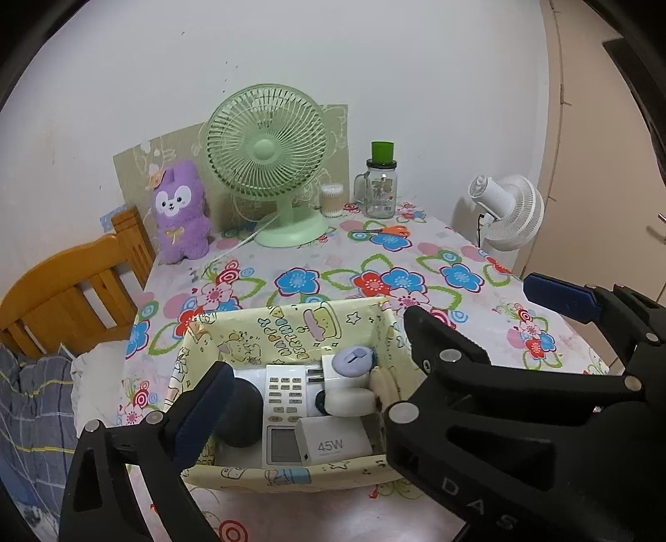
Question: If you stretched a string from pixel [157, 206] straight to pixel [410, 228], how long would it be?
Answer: Around 0.573 m

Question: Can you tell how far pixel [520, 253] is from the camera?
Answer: Around 1.151 m

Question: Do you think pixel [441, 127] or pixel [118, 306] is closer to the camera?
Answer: Pixel [118, 306]

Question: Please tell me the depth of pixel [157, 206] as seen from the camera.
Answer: Around 0.434 m

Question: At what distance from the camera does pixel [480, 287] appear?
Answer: Around 0.391 m

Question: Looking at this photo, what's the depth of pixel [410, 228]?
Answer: Around 0.555 m

